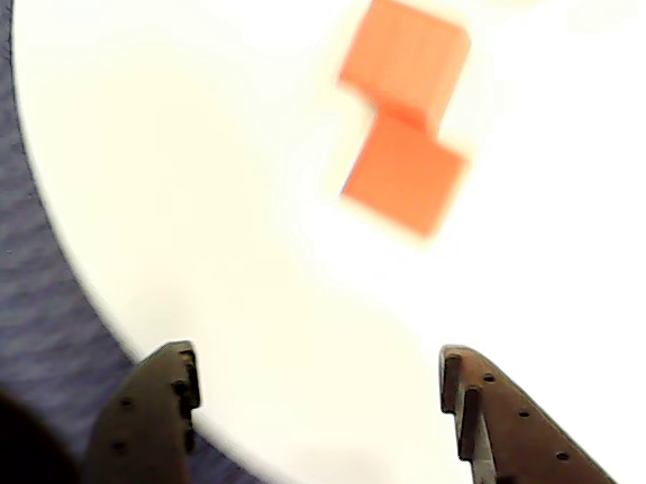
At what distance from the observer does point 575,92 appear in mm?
138

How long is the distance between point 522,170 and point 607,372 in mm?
54

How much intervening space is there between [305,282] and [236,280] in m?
0.018

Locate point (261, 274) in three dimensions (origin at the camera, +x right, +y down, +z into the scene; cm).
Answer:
(-1.6, 0.8, 15.7)

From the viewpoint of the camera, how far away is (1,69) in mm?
182

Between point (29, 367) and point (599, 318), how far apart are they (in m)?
0.169

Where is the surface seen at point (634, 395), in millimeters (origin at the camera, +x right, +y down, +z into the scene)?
(76, 39, 131)

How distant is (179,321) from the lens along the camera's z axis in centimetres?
15.9

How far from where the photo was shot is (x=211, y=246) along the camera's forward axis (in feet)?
0.524

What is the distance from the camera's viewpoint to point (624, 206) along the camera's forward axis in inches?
5.32

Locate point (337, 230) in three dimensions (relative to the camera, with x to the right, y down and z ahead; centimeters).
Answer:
(0.4, -0.3, 15.3)

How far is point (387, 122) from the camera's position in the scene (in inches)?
5.48

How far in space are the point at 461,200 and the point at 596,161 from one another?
0.117 ft

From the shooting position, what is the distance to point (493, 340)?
0.143 metres

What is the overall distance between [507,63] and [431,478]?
0.105m

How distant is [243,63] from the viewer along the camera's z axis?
159 mm

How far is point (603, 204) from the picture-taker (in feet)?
0.449
